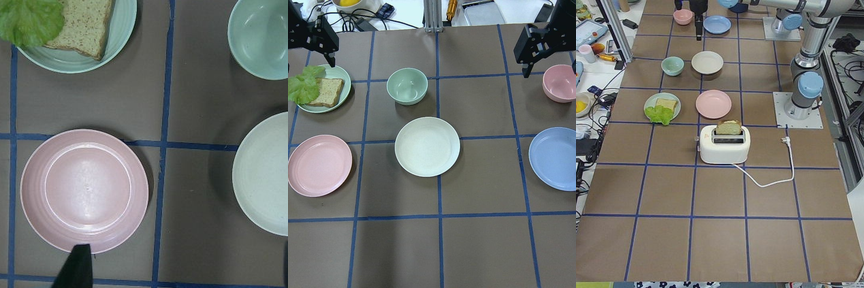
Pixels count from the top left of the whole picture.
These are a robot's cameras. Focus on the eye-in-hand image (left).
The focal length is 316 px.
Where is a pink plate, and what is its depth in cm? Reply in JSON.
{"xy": [84, 189], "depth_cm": 52.1}
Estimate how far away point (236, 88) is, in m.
0.508
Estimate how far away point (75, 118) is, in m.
0.511
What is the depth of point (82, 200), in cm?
52.2
